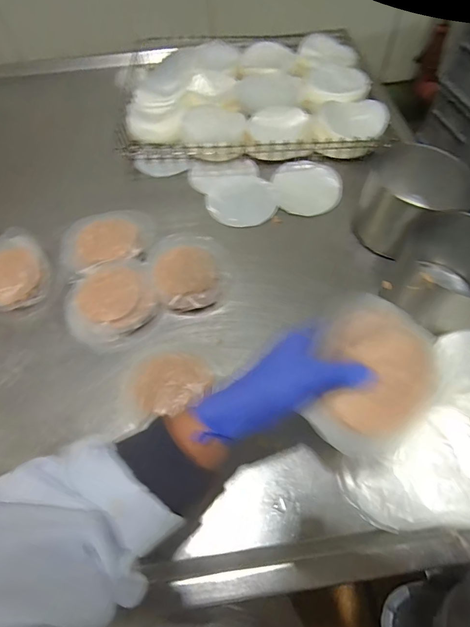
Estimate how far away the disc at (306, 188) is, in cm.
65.7
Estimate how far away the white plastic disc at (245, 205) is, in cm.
64.8
